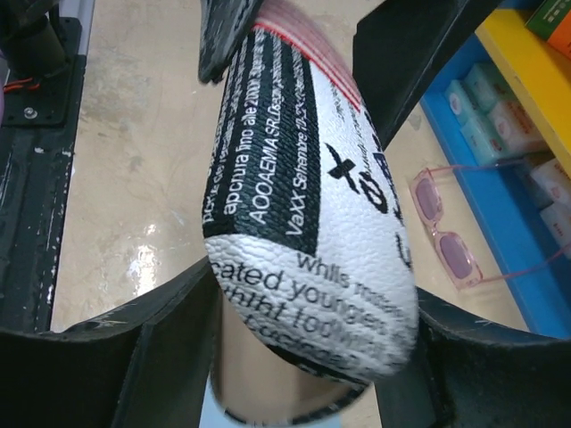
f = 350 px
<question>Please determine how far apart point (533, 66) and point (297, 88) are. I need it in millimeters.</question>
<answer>402</answer>
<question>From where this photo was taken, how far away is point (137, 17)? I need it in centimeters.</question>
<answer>53</answer>
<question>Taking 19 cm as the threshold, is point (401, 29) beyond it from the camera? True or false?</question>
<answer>False</answer>
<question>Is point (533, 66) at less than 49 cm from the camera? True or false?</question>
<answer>True</answer>
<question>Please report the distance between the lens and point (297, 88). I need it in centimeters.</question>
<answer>9</answer>
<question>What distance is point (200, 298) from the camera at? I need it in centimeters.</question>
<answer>10</answer>
